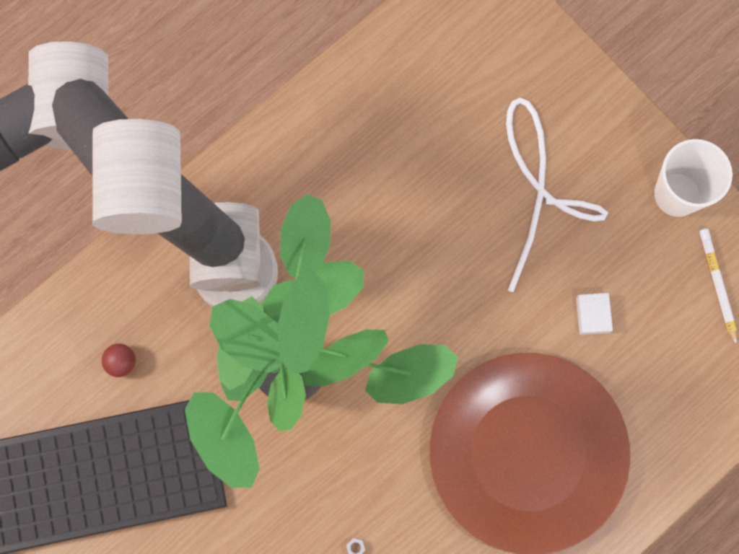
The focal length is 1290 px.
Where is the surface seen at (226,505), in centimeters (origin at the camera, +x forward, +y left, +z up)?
(147.9, 16.5, -26.3)

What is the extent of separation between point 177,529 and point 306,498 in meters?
0.15

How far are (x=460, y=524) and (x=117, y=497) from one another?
394 mm

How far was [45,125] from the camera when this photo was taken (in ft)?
3.95

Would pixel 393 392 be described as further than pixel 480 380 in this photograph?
No

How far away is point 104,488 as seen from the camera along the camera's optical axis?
1.48 meters

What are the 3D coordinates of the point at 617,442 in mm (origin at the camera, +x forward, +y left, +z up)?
(1495, -288, -193)

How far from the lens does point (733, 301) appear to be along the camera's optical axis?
1545 millimetres

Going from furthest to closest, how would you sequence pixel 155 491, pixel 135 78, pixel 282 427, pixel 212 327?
pixel 135 78 > pixel 155 491 > pixel 212 327 > pixel 282 427

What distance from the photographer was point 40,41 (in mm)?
2465

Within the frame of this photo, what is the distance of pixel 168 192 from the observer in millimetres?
1103

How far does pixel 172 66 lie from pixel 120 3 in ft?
0.54

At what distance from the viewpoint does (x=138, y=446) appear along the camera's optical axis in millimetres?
1486

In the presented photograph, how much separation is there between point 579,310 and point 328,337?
30.0 centimetres

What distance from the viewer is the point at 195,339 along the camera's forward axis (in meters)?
1.53

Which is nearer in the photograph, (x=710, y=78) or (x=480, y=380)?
(x=480, y=380)

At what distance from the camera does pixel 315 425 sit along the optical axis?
1510 millimetres

